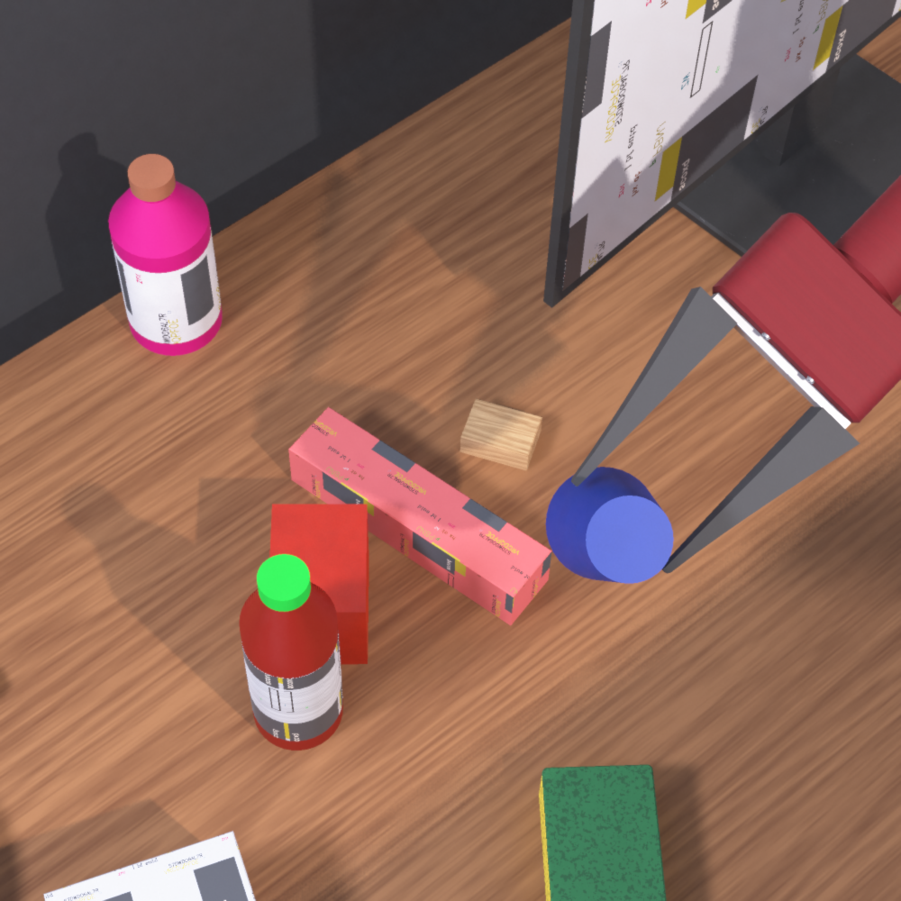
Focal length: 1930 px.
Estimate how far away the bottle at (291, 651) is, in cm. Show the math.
Actual size ≈ 5.6 cm
Endpoints: (244, 658), (339, 646)
Apparent size = sqrt((339 - 244)^2 + (658 - 646)^2) = 96 px
Depth = focal length * actual size / apparent size = 1930 * 5.6 / 96 = 112.6 cm
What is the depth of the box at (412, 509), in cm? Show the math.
Actual size ≈ 19.0 cm
Endpoints: (302, 436), (537, 592)
Apparent size = sqrt((537 - 302)^2 + (592 - 436)^2) = 282 px
Depth = focal length * actual size / apparent size = 1930 * 19.0 / 282 = 130.0 cm
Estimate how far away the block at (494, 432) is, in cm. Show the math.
Actual size ≈ 5.0 cm
Endpoints: (466, 424), (535, 444)
Apparent size = sqrt((535 - 466)^2 + (444 - 424)^2) = 72 px
Depth = focal length * actual size / apparent size = 1930 * 5.0 / 72 = 134.0 cm
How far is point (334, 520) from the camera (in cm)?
123.5
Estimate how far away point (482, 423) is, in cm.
133.9
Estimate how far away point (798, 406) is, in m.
1.376
